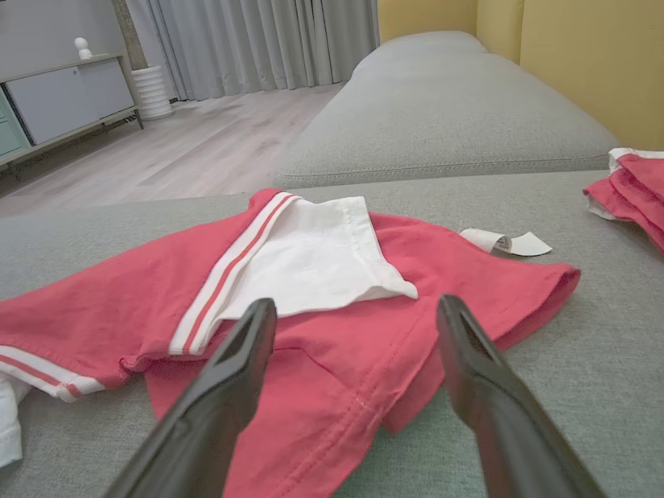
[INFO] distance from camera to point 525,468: 6 centimeters.
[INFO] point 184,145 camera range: 234 centimeters.
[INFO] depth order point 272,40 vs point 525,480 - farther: Point 272,40.
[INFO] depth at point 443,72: 102 centimeters.
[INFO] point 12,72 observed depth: 234 centimeters.
